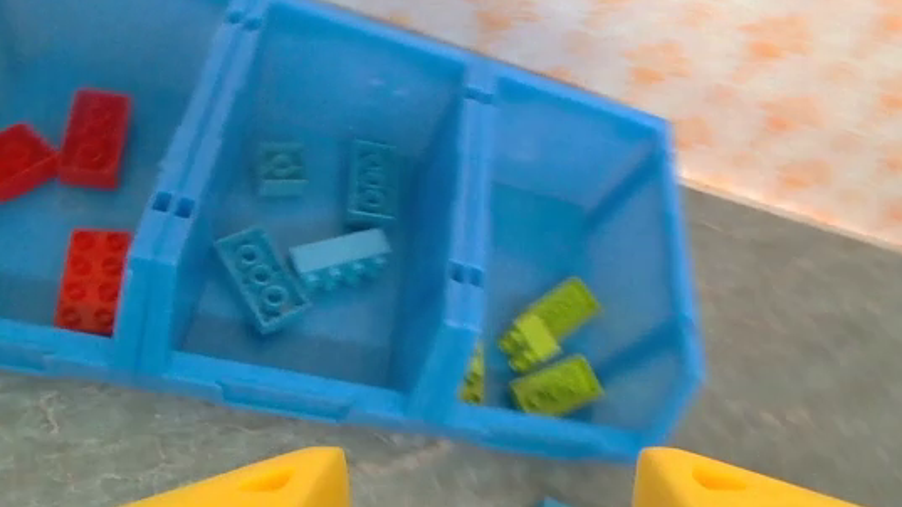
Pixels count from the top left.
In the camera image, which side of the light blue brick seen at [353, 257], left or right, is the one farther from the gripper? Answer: left
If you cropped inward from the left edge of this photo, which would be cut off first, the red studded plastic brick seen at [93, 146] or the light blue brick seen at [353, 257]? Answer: the red studded plastic brick
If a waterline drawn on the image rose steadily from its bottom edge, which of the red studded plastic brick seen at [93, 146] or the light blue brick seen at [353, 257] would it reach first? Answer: the light blue brick
